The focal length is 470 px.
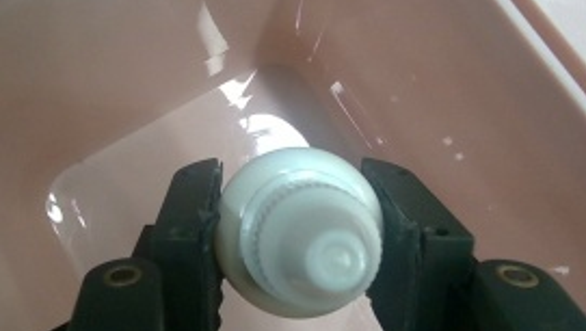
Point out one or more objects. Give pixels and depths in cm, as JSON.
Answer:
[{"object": "small white bottle", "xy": [297, 234], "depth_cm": 7.5}]

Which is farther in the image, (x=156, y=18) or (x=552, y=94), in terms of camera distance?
(x=156, y=18)

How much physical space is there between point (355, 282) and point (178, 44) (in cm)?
13.5

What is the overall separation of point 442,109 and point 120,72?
0.118 m

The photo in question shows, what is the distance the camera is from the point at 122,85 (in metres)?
0.183

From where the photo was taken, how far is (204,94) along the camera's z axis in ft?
0.767

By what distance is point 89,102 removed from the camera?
17.9 centimetres

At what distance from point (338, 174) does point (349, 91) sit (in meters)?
0.138

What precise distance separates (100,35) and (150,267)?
0.107 meters

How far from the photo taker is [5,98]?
0.144 metres

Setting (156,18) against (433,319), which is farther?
(156,18)

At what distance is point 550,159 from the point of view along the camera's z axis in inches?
5.30

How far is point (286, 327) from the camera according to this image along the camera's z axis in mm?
213

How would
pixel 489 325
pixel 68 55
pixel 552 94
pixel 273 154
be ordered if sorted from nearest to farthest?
pixel 489 325 < pixel 273 154 < pixel 552 94 < pixel 68 55

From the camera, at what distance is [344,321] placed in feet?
0.711

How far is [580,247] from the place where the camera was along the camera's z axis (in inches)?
5.63

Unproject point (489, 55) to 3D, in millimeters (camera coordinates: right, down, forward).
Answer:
(53, -30, 133)

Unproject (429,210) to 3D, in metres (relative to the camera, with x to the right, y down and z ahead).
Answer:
(0.024, 0.008, 0.085)
